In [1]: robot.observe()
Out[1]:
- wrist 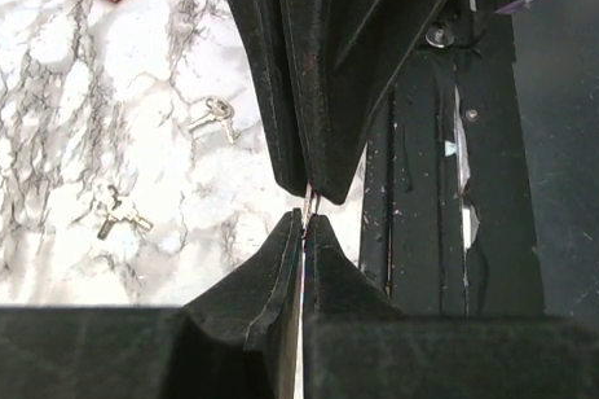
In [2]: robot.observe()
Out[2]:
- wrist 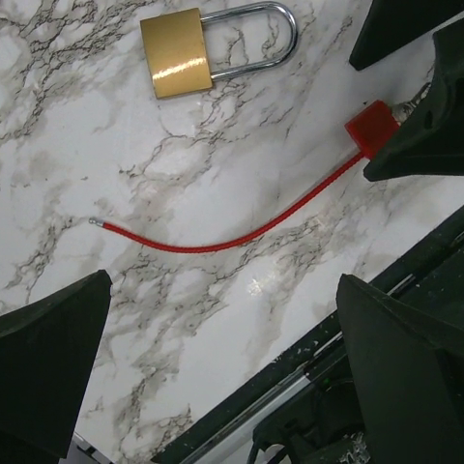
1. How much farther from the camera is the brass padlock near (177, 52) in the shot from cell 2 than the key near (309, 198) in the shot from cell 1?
13.5 cm
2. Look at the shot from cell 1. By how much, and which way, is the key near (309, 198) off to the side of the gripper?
right by 0.1 cm
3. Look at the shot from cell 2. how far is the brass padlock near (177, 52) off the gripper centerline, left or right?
left by 3.9 cm
